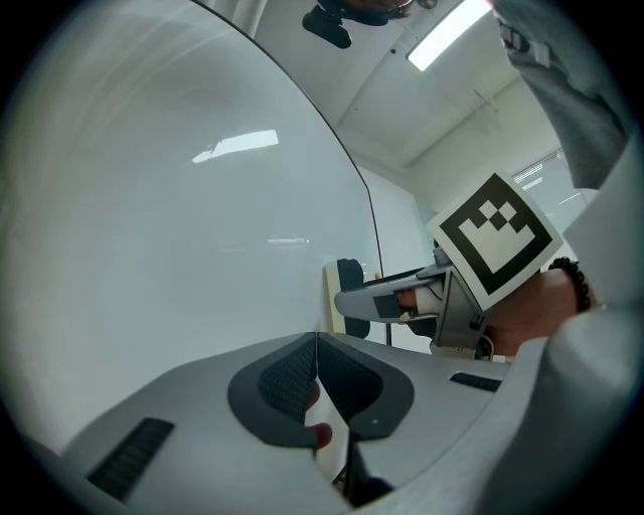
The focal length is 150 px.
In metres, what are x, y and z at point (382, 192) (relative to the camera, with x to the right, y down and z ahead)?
(0.684, -0.743, 1.606)

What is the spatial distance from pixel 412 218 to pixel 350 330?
2.01 m

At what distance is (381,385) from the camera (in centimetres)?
4.8

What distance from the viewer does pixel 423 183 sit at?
96.47 inches

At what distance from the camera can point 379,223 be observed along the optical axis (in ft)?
4.54

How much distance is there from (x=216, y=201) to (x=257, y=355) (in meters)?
0.10

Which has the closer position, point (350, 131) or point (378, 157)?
point (350, 131)

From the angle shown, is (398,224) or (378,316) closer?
(378,316)

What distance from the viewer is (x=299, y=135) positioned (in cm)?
22.3

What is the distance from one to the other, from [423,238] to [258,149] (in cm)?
213.9

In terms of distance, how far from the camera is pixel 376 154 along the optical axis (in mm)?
2219

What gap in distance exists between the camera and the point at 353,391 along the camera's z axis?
6.6 centimetres

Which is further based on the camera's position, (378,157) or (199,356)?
(378,157)

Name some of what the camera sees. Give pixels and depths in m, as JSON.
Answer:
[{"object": "eraser", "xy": [351, 274], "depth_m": 0.207}]

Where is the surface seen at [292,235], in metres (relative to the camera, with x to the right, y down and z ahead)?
(-0.034, -0.023, 0.163)

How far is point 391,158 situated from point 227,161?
10.466 feet

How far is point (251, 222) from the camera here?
118 mm

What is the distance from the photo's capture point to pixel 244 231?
111mm
